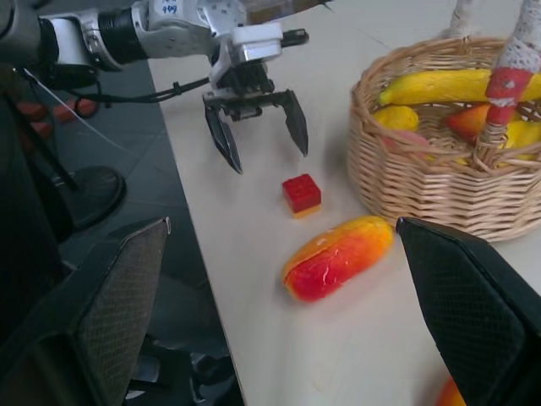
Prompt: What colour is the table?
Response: The table is white.

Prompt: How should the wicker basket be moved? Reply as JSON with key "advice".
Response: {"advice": "Lift it gently and keep it level so the contents don't fall out."}

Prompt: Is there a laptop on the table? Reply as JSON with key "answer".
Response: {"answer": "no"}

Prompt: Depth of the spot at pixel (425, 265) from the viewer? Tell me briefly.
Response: About 9 centimeters.

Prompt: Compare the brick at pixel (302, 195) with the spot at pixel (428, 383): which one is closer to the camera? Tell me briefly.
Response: The spot at pixel (428, 383) is closest.

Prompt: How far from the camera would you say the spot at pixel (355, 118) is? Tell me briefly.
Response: 30 centimeters.

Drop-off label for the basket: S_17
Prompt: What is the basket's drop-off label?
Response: The basket's drop-off label is S_17.

